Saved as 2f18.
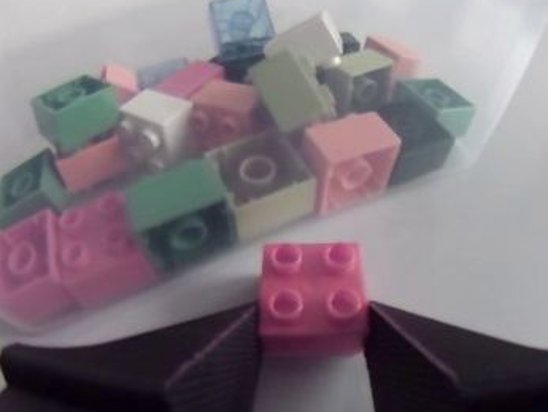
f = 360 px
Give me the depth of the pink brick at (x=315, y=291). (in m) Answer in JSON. {"result_m": 0.102}
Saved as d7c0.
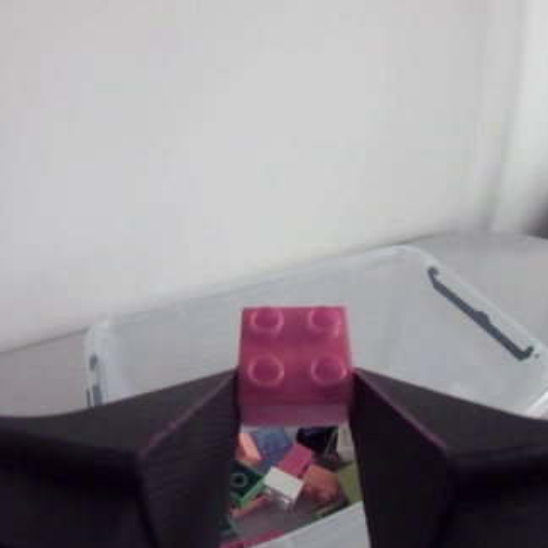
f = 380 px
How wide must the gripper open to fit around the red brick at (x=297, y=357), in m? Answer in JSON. {"result_m": 0.031}
